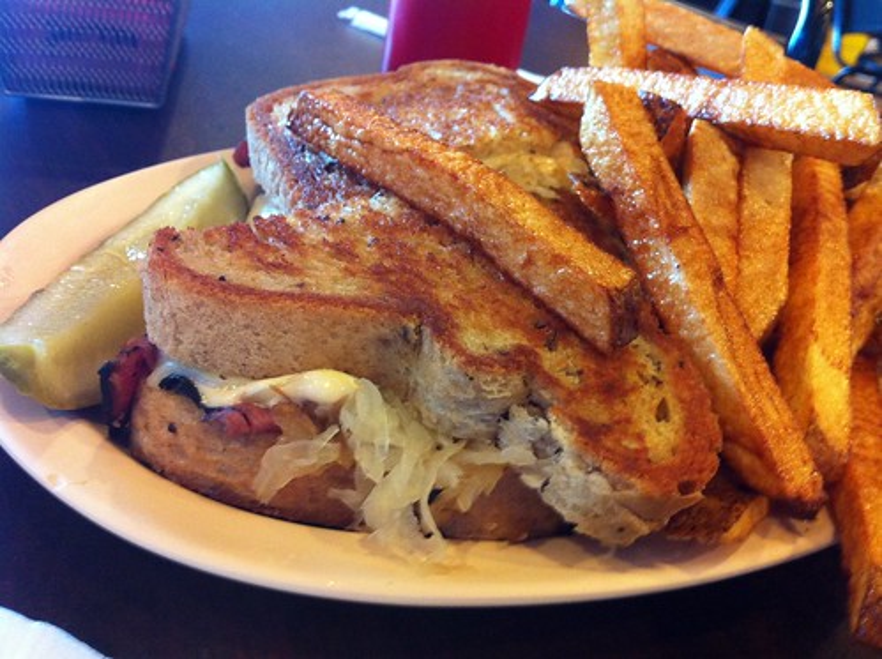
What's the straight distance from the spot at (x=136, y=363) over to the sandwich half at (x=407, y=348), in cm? 5.7 centimeters
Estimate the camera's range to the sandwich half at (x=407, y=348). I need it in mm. 247 millimeters
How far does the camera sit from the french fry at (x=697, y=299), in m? 0.252 meters
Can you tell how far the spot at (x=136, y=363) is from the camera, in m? 0.252 meters
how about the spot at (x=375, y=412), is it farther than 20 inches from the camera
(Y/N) N
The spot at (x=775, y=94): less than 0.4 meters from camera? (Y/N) Y
